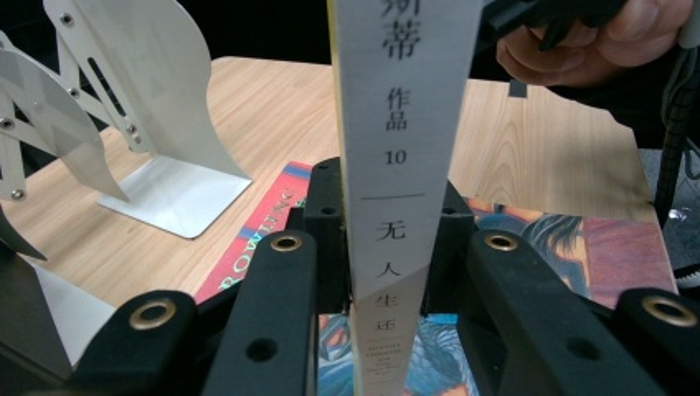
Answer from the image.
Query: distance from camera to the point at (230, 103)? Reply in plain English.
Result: The picture puts the point at (230, 103) at a depth of 19.2 inches.
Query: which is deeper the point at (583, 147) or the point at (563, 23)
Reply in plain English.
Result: Depth comparison of the point at (583, 147) and the point at (563, 23): the farther is the point at (583, 147).
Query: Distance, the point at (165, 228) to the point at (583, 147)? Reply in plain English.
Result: The straight-line distance between the point at (165, 228) and the point at (583, 147) is 16.2 inches.
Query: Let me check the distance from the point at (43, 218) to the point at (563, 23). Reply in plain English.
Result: The Euclidean distance from the point at (43, 218) to the point at (563, 23) measures 16.9 inches.
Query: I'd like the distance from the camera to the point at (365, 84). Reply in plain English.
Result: The distance between the lens and the point at (365, 84) is 2.0 inches.
